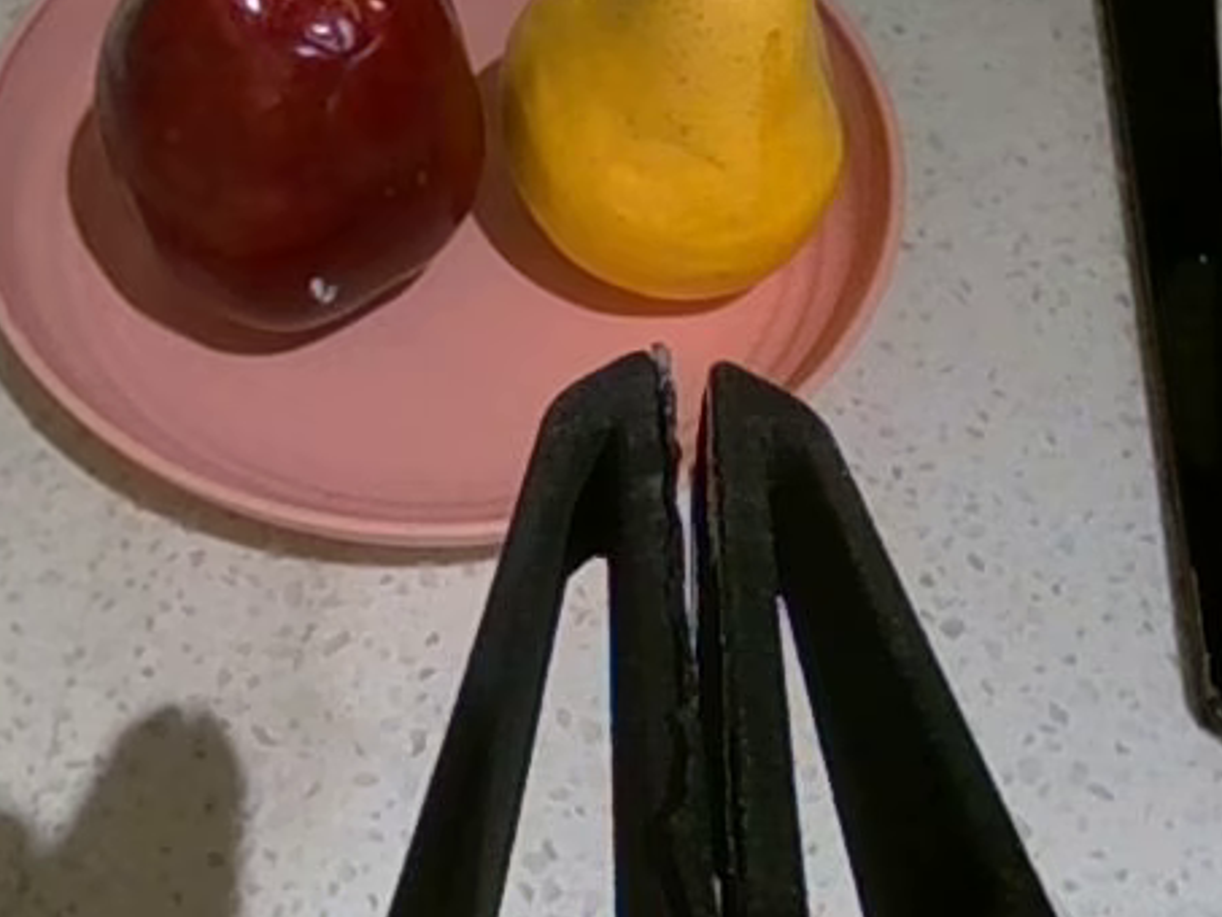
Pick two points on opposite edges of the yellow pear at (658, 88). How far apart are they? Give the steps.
Actual size ~ 6.5 cm
Endpoints: (502, 97), (825, 80)
Apparent size = sqrt((825 - 502)**2 + (97 - 80)**2) = 323 px
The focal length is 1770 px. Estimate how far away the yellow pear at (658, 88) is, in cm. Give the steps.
Distance from the camera = focal length * actual size / apparent size = 1770 * 6.5 / 323 = 35.6 cm
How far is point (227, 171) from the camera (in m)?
0.321
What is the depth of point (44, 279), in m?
0.370
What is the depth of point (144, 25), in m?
0.317
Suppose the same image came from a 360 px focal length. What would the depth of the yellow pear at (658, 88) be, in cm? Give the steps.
Distance from the camera = focal length * actual size / apparent size = 360 * 6.5 / 323 = 7.2 cm
